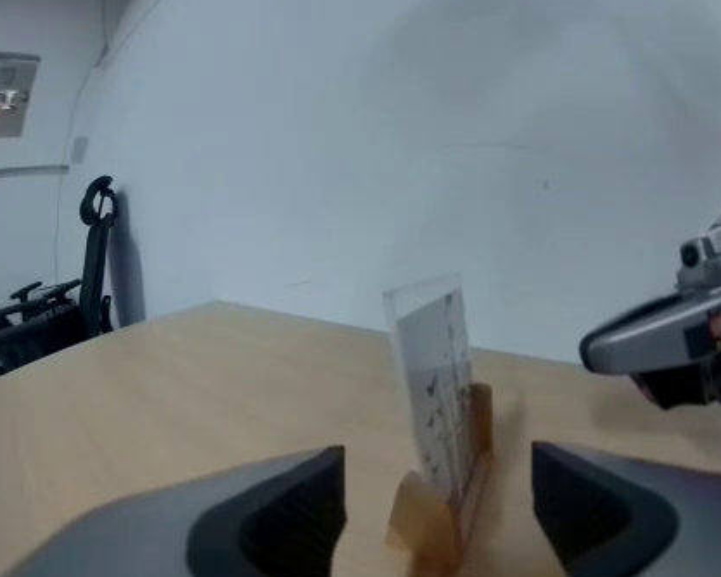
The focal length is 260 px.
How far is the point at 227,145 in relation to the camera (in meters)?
0.554

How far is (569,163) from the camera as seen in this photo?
264 mm

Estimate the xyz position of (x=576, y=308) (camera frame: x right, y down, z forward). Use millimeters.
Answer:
(296, 21, 282)

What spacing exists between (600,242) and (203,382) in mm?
522

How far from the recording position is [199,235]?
2.094 feet

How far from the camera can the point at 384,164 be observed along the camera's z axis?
0.390m

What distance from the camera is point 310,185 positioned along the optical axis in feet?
1.507

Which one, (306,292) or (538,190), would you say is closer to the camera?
(538,190)

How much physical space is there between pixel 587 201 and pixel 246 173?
1.990ft

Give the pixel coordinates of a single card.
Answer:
[434, 375]

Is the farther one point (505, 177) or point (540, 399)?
point (505, 177)

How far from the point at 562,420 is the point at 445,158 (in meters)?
0.370

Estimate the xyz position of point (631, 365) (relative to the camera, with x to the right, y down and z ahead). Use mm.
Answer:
(149, 41, 92)

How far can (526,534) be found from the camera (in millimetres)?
97

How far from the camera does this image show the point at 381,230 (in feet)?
1.338

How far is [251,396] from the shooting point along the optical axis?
0.253m

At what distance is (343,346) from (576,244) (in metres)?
0.358

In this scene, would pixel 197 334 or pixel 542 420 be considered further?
pixel 197 334
